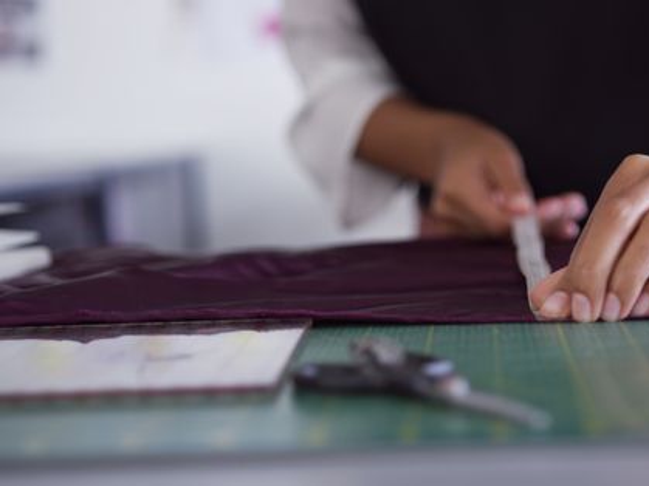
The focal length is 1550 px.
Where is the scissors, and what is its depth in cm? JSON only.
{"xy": [411, 381], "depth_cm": 79.4}
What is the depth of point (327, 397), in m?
0.809
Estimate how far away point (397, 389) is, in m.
0.800
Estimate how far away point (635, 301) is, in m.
0.977
